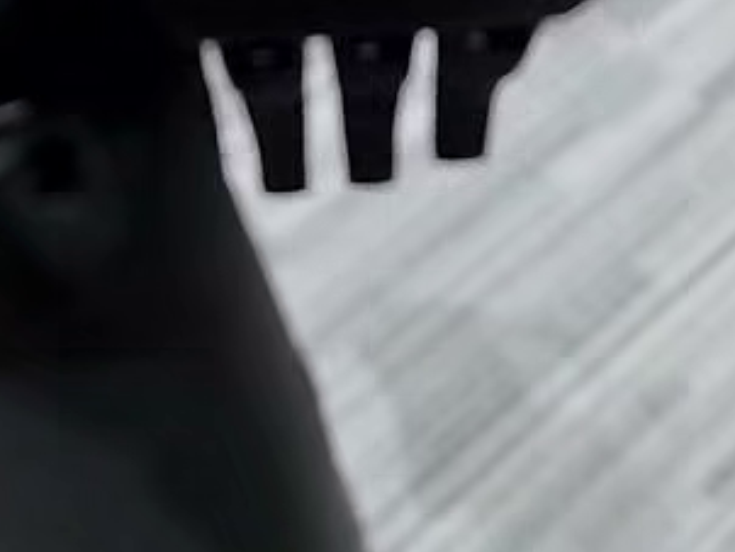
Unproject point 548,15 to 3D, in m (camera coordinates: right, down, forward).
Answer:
(0.019, -0.027, 0.074)

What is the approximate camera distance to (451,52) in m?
0.104

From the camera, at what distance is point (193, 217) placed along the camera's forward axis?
69 mm

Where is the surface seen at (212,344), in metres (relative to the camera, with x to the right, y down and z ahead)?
(-0.015, 0.006, 0.073)

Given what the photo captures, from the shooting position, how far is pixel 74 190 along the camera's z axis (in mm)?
61

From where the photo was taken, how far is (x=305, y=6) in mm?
65

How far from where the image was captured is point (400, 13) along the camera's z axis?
0.228 ft

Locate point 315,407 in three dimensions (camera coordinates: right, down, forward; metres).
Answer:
(-0.006, 0.016, 0.093)

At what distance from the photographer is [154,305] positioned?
0.067m

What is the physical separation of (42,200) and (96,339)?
0.013 m

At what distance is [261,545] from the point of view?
0.297 ft

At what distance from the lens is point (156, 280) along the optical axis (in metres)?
0.067

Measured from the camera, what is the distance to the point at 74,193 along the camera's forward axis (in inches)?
2.39

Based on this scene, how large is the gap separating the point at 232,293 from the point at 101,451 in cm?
1.9
